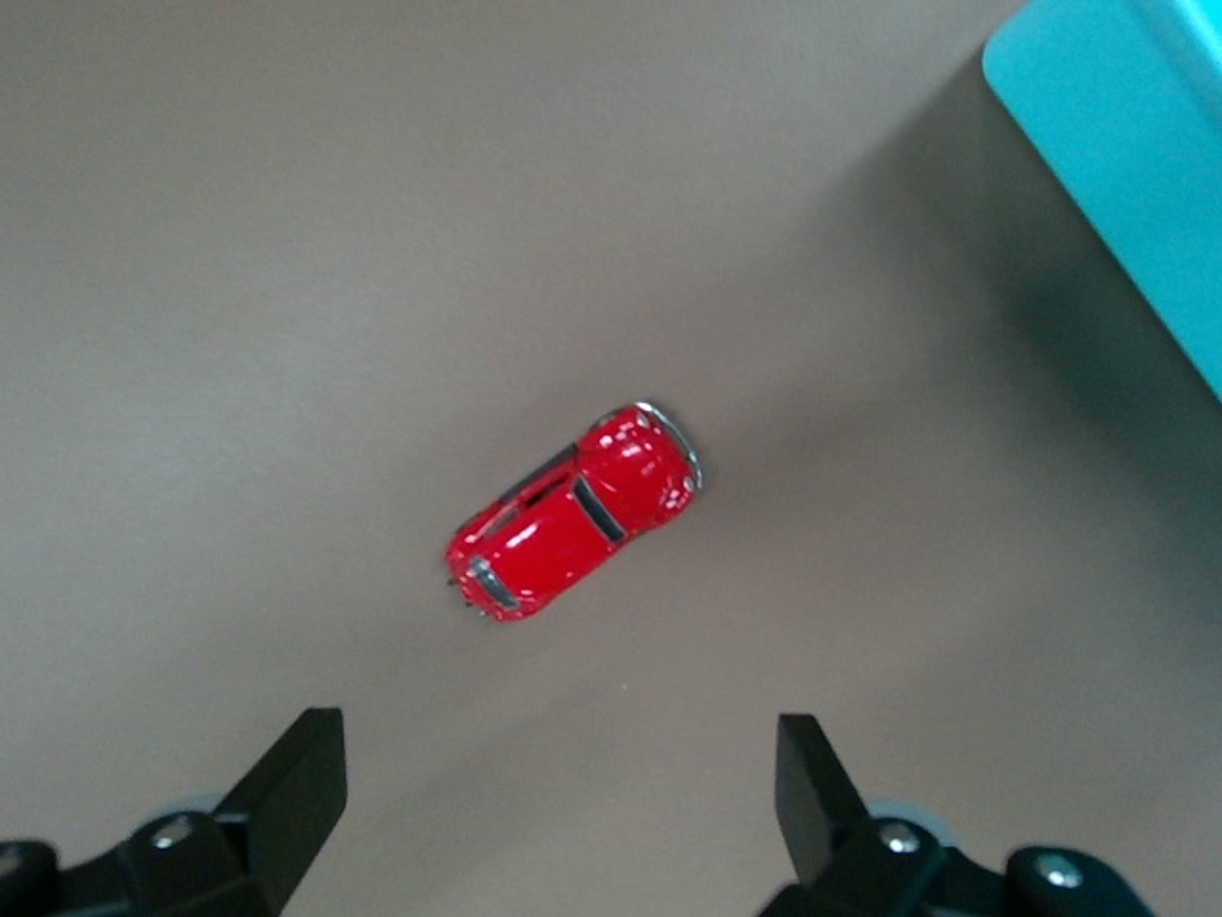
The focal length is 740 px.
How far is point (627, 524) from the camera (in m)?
0.285
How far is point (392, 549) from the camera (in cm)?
31.2
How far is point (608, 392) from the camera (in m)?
0.302
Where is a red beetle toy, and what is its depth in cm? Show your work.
Position in the image: (631, 476)
Edges: (461, 590), (684, 435)
Apparent size = √((684 - 461)² + (590 - 435)²) = 272 px
Physical size ≈ 10.9 cm
Distance = focal length × physical size / apparent size = 740 × 10.9 / 272 = 29.7 cm
